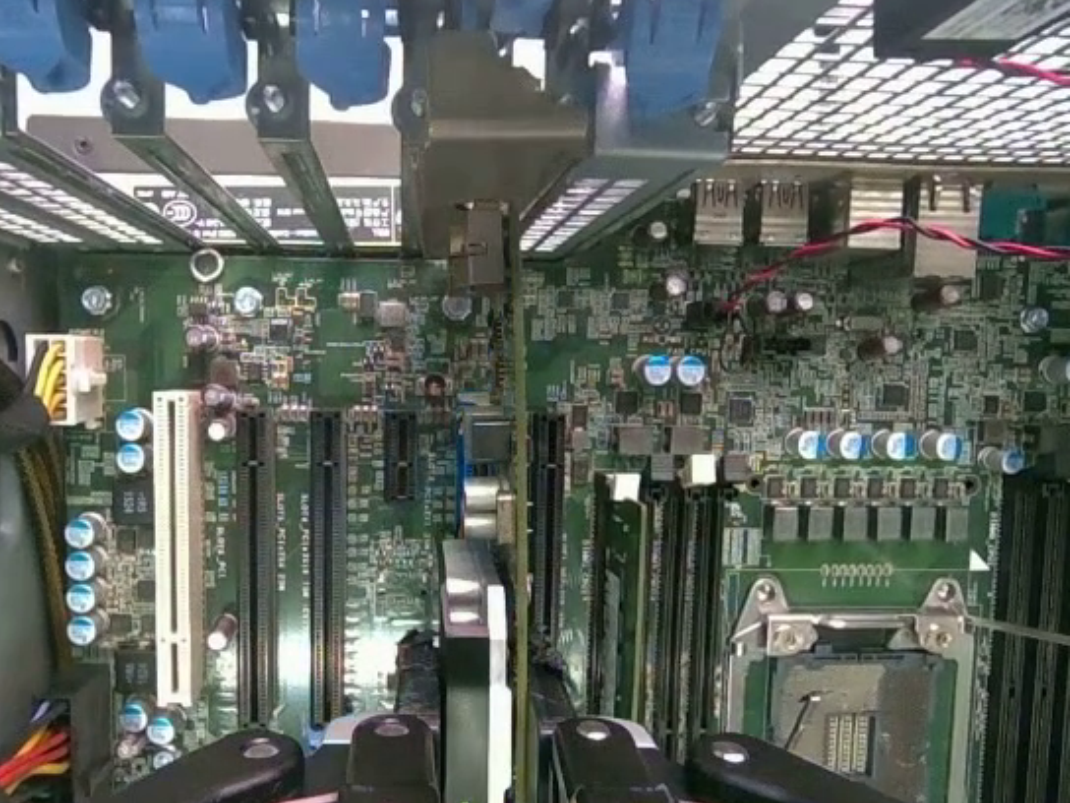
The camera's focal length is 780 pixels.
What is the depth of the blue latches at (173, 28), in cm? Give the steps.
True size ≈ 1.2 cm
Edges: (139, 34), (238, 19)
Size in the image = √((238 - 139)² + (34 - 19)²) = 100 px
Distance = focal length × true size / size in the image = 780 × 1.2 / 100 = 9.4 cm
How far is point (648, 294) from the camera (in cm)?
22.1
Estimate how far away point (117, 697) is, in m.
0.220
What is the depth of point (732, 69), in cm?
11.0
